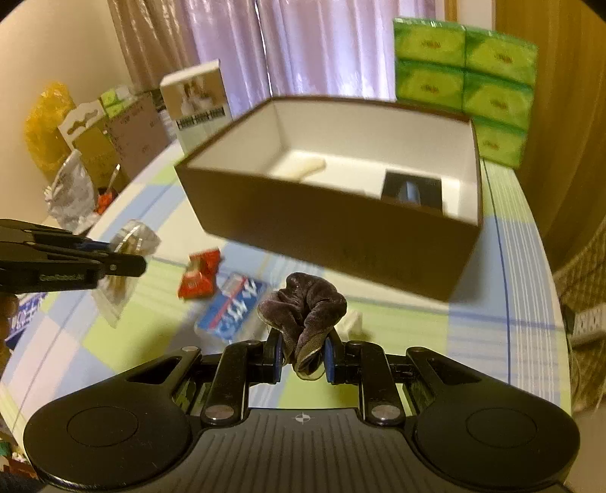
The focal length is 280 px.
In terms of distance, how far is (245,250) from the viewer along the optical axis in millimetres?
370

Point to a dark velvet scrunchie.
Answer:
(303, 307)

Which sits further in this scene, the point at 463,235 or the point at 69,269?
the point at 463,235

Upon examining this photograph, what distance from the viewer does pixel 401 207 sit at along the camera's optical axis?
214mm

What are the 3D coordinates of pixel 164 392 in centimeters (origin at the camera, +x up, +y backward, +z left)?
(-3.3, -6.0, 3.5)

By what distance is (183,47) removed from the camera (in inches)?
44.64

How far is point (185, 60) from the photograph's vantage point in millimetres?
1200

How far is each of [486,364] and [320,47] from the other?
1468 millimetres

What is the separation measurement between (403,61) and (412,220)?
384 mm

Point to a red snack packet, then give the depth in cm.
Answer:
(199, 275), 32.4 cm

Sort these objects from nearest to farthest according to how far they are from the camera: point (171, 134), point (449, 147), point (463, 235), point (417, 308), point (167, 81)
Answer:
point (463, 235)
point (417, 308)
point (449, 147)
point (167, 81)
point (171, 134)

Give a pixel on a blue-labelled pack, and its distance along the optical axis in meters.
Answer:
[237,307], 0.282 meters

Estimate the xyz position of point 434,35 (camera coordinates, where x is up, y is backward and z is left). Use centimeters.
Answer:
(38.6, -32.6, -22.6)

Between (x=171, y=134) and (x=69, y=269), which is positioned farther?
(x=171, y=134)

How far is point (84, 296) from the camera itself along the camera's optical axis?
1.177 ft

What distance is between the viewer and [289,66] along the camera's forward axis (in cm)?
120.6

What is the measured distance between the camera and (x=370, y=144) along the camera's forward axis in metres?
0.436

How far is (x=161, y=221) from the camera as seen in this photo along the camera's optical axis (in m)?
0.444

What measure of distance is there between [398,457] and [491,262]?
0.341 m

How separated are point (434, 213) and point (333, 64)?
135.4 cm
